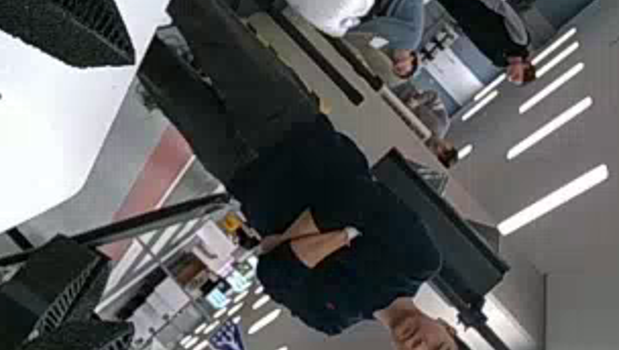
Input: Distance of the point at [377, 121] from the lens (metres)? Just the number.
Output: 2.903
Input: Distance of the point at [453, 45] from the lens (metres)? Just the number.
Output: 11.210
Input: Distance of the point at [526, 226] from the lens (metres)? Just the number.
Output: 4.170
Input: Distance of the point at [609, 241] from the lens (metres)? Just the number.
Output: 3.028
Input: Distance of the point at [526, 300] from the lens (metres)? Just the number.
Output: 2.826
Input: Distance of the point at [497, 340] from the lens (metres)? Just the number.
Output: 1.817
